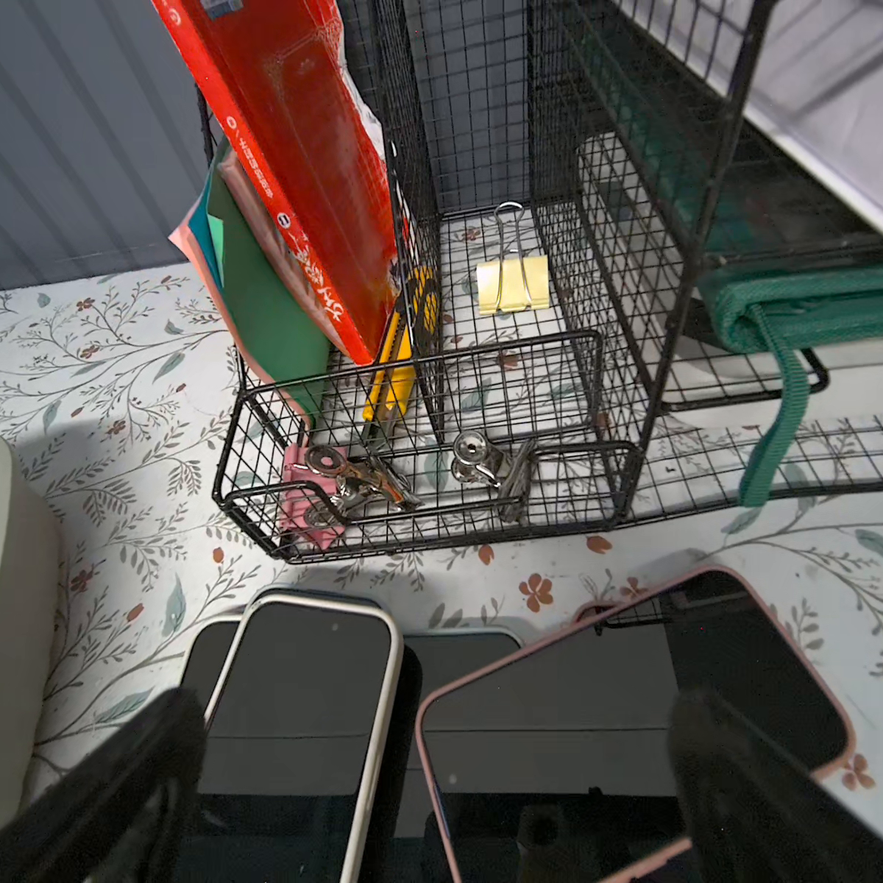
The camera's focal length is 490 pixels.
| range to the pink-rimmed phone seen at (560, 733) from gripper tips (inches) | 5 |
